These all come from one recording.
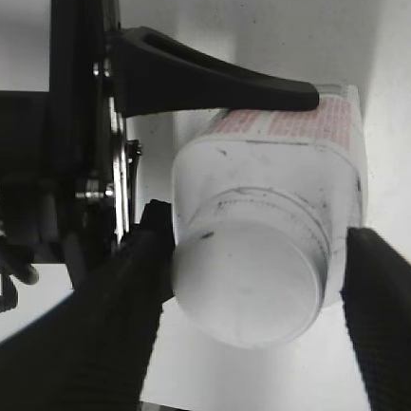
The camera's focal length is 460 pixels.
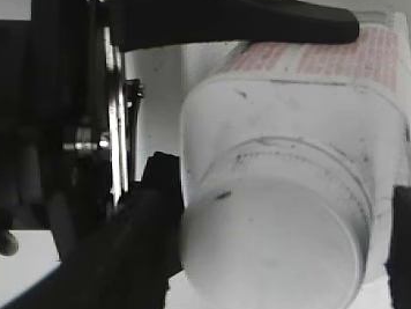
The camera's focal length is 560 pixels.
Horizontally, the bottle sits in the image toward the right.
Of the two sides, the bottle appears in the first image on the right.
